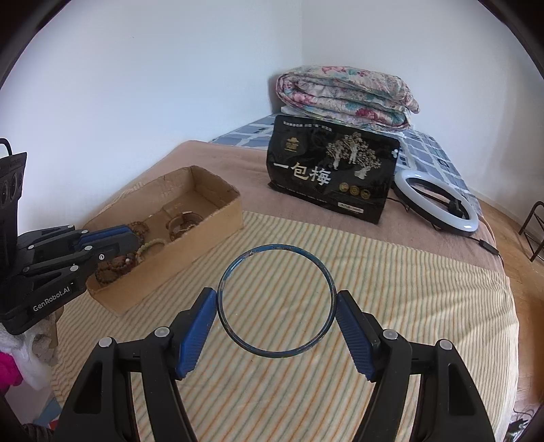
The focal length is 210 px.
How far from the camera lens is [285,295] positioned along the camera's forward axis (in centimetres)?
24.9

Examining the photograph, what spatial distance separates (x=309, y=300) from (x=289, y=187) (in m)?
0.23

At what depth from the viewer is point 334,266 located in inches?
10.90

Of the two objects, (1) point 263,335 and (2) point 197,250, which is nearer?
(1) point 263,335

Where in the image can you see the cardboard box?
(218,211)

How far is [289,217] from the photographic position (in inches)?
14.01

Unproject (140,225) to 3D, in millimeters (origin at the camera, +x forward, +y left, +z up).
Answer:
(333, 247, 21)

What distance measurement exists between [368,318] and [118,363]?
111 millimetres

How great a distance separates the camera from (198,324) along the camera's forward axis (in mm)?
85

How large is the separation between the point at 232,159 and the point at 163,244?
0.32 metres

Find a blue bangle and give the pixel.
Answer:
(275, 301)

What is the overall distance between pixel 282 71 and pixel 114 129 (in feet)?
3.43

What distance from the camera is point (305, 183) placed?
0.38 m

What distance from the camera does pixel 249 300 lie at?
24.4cm

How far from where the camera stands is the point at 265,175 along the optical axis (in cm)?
46.7

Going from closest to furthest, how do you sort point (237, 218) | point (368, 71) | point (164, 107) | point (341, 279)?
point (341, 279) < point (237, 218) < point (164, 107) < point (368, 71)

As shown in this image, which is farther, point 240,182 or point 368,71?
point 368,71

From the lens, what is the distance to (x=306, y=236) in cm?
31.9

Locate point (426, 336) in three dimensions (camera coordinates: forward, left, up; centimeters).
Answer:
(18.9, -19.3, -12.6)
